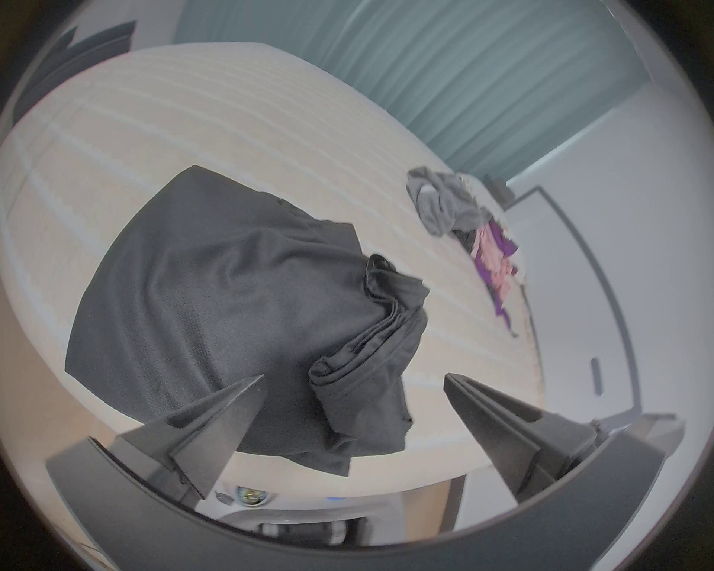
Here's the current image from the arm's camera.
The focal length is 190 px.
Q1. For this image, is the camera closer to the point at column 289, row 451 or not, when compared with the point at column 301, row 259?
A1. yes

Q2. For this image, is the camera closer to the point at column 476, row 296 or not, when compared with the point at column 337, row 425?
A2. no

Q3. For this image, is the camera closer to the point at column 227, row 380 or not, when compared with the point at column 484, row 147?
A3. yes

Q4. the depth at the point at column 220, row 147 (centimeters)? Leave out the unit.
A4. 17.7

